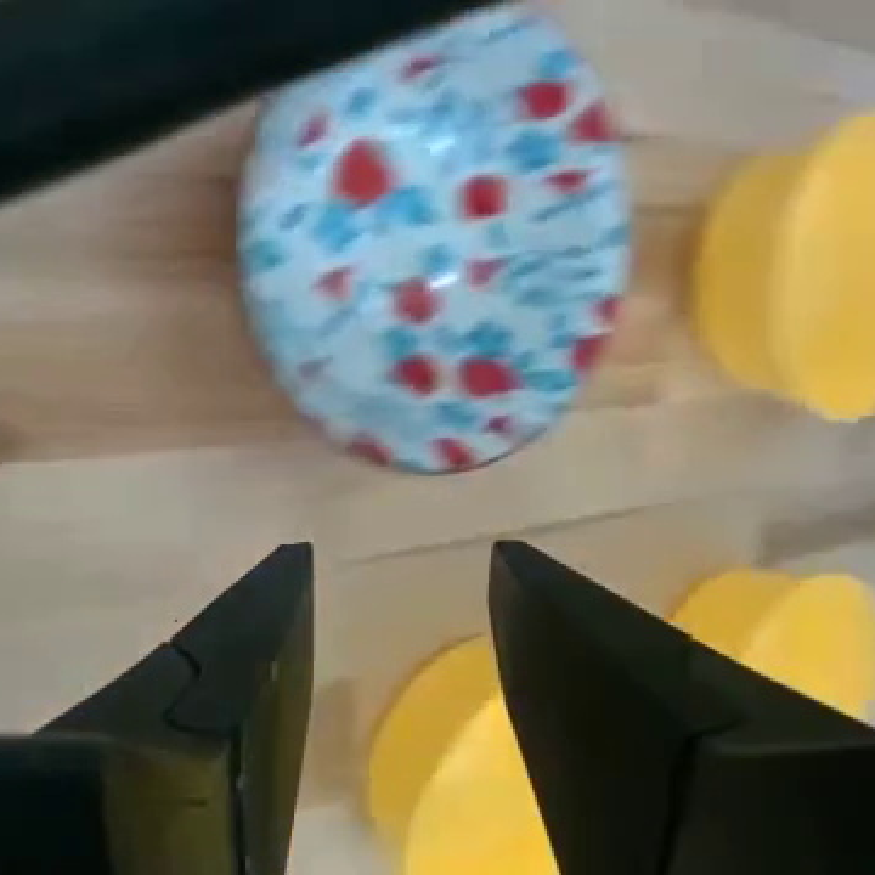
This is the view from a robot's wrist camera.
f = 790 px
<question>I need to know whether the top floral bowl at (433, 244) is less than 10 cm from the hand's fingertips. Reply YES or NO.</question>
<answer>NO</answer>
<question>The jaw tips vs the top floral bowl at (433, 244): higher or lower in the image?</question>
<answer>lower</answer>
